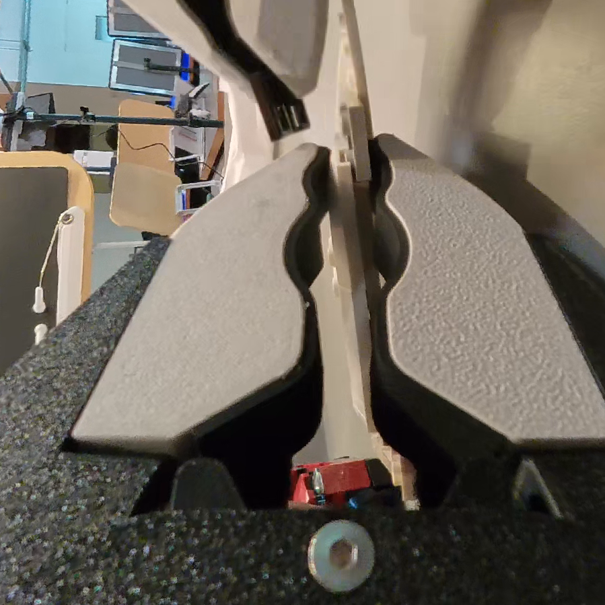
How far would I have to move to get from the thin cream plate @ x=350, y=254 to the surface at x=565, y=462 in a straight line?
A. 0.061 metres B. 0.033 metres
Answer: A. 0.061 metres
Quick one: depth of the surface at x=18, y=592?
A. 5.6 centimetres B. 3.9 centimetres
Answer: A. 5.6 centimetres
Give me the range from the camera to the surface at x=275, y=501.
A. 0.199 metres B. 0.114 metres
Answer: A. 0.199 metres
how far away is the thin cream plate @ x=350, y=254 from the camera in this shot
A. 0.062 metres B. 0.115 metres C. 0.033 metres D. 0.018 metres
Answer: B. 0.115 metres
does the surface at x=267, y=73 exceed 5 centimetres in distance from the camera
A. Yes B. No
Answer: A. Yes
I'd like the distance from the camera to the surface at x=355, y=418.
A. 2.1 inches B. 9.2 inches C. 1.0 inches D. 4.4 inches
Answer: B. 9.2 inches
